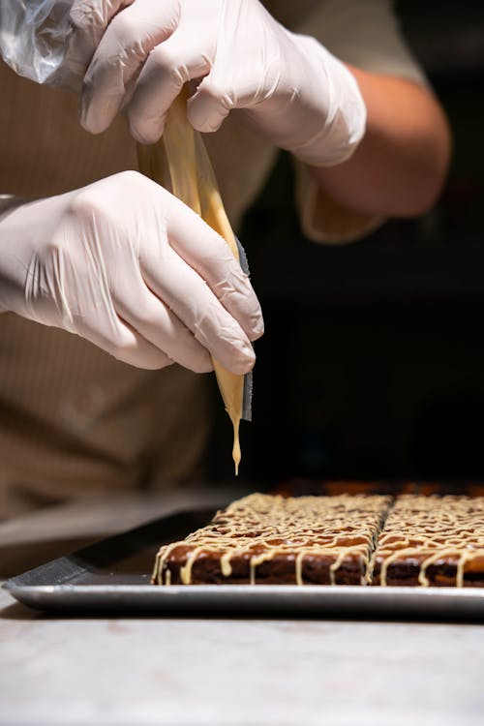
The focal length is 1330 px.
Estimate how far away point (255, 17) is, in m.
0.818
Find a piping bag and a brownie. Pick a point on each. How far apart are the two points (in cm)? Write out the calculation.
Piping bag: at (204, 198), depth ≈ 80.3 cm
Brownie: at (278, 542), depth ≈ 74.4 cm
Gap across the image ≈ 20.4 cm
Depth gap = 80.3 − 74.4 = 5.9 cm
Straight-line distance = √(gap across the image² + depth gap²) = √(20.4² + 5.9²) = 21.2 cm
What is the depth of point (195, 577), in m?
0.715
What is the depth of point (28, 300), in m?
0.785
